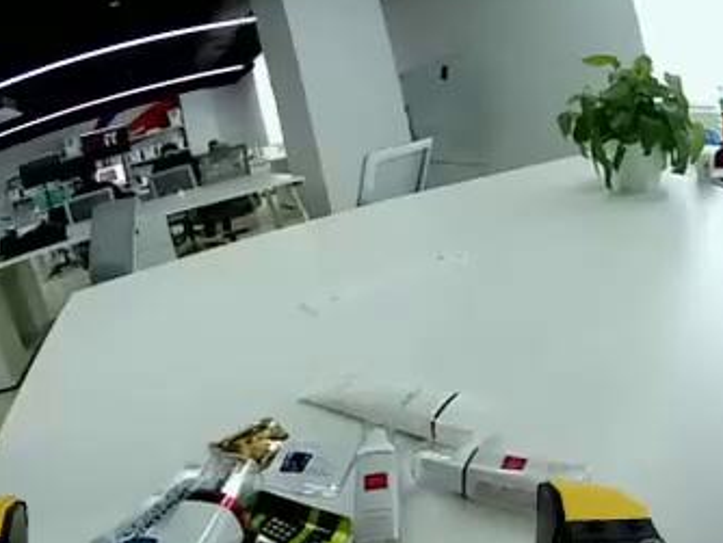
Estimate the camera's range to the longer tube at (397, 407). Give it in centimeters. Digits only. 36.1
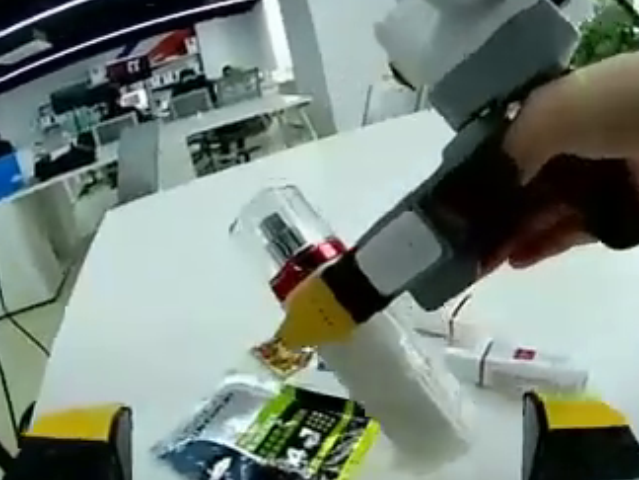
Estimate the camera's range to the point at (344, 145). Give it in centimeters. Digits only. 109.0
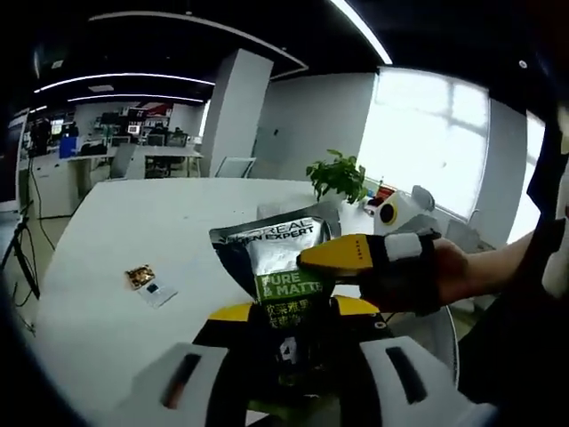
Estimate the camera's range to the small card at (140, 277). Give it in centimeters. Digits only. 28.8
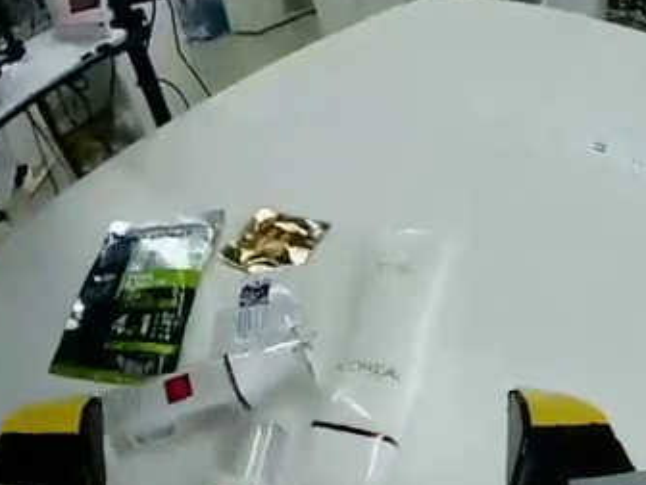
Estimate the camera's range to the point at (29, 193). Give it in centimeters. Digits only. 139.7
